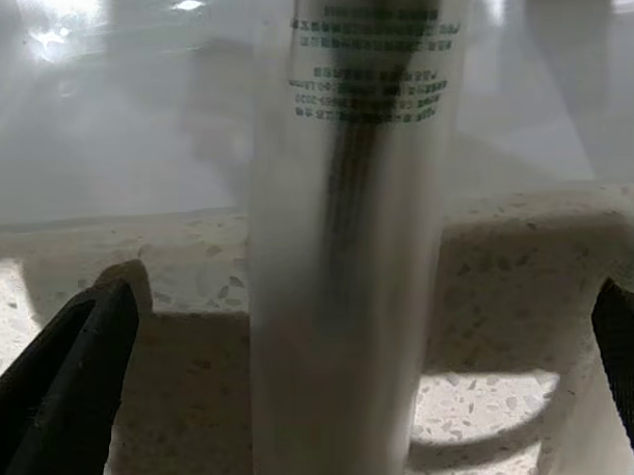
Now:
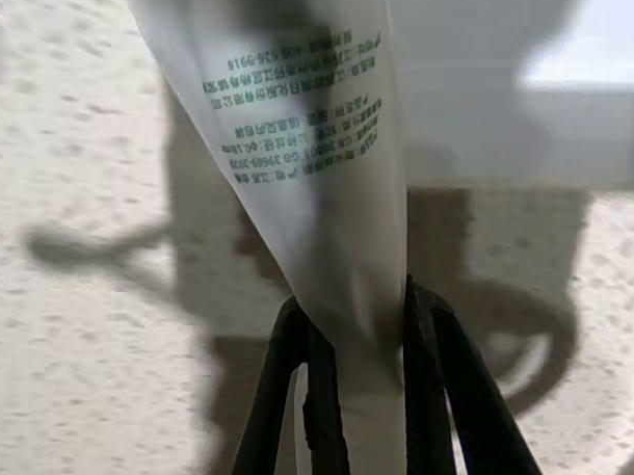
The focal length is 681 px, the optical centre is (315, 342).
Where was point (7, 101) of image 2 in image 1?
out of view
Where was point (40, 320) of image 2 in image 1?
out of view
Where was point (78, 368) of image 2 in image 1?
out of view
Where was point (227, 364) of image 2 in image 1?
out of view
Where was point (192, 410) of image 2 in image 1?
out of view
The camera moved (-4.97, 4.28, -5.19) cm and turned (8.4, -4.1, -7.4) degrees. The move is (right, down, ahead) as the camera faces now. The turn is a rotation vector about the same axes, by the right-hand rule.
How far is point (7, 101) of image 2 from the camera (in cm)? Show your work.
In image 1: out of view, so can't triangulate
Estimated depth ≈ 18.8 cm
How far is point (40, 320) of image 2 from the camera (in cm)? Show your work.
In image 1: out of view, so can't triangulate
Estimated depth ≈ 22.0 cm
